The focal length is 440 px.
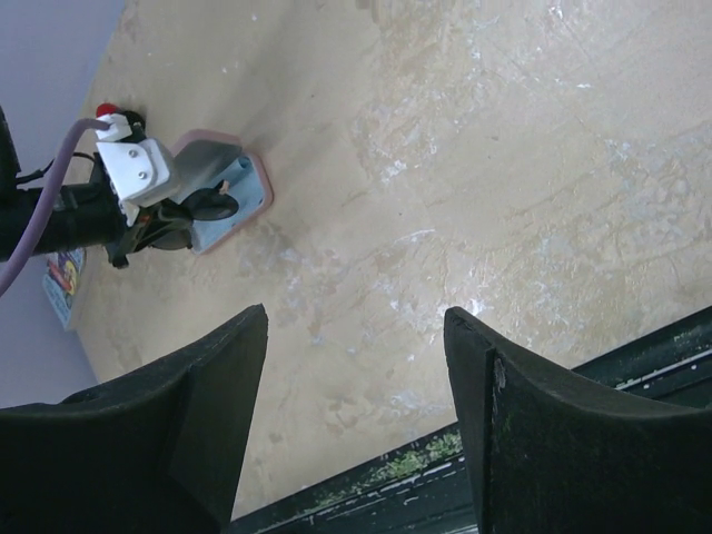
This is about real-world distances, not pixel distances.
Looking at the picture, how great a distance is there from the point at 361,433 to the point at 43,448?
1.479 ft

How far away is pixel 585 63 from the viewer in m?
0.310

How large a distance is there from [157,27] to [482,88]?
474mm

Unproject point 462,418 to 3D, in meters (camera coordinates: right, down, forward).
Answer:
(0.030, 0.044, 0.131)

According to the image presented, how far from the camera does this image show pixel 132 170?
0.338 m

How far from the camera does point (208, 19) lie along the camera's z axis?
0.523 metres

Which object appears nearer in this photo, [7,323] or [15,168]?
[15,168]

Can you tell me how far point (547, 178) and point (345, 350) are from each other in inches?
10.27

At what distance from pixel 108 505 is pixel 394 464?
430mm

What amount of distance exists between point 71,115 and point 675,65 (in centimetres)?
85.0

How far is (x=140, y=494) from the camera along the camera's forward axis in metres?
0.067

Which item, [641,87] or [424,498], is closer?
[641,87]

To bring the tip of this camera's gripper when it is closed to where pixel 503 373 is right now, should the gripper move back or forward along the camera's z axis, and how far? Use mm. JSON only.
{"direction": "back", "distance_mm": 56}

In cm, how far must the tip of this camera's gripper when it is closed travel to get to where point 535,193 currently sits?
24.7

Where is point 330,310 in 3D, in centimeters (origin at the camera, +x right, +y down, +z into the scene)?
(-3.5, 4.1, 47.2)

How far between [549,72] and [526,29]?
39mm

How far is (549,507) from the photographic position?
0.074 meters

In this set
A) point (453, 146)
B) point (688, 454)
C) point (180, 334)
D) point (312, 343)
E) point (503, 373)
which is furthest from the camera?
point (180, 334)

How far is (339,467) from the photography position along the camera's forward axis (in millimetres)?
495

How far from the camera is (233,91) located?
0.514m

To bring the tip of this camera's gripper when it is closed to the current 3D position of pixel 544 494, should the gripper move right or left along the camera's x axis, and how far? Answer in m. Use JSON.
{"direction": "right", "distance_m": 0.032}

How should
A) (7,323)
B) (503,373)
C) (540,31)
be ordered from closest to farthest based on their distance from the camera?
1. (503,373)
2. (540,31)
3. (7,323)

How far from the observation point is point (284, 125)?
1.562 ft

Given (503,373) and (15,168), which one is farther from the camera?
(15,168)

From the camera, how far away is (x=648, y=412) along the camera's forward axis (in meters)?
0.062

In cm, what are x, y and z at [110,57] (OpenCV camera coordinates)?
(-38.3, -32.7, 65.4)

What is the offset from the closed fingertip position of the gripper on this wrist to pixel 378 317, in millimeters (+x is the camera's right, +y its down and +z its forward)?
(17, 29, 288)
